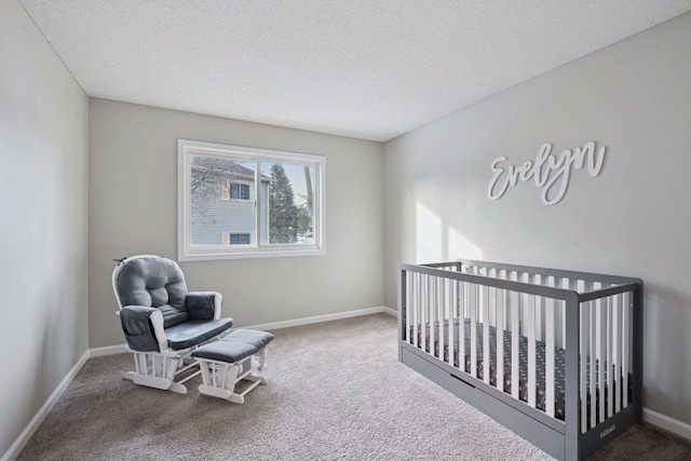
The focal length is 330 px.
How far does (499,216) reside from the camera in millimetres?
2896

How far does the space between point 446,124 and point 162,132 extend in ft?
9.52

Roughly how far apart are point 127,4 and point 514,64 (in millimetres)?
2502

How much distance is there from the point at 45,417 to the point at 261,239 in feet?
7.43

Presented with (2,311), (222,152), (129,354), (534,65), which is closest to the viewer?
(2,311)

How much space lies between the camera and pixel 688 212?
5.97 ft

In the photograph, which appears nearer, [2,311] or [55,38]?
[2,311]

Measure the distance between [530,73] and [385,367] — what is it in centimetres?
262

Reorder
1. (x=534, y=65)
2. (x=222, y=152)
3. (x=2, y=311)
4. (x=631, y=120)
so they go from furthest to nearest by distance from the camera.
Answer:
(x=222, y=152) → (x=534, y=65) → (x=631, y=120) → (x=2, y=311)

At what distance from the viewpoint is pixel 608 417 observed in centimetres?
178

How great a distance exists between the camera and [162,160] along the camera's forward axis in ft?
10.7

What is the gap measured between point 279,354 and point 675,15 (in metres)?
3.62

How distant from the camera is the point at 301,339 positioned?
3443 millimetres

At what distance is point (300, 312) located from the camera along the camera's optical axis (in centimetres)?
397

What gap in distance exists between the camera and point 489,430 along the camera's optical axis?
1.90 metres

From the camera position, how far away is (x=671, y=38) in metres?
1.88

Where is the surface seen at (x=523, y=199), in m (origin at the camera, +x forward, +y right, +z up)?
(2.70, 1.46, 0.26)

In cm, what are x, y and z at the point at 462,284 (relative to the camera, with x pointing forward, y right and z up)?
(234, 84, -39)

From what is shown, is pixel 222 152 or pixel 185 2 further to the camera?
pixel 222 152

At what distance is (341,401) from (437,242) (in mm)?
2004

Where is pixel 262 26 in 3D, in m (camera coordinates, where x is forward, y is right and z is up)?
(1.96, -0.49, 1.22)

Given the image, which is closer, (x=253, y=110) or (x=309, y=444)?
(x=309, y=444)

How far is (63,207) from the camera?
241 cm
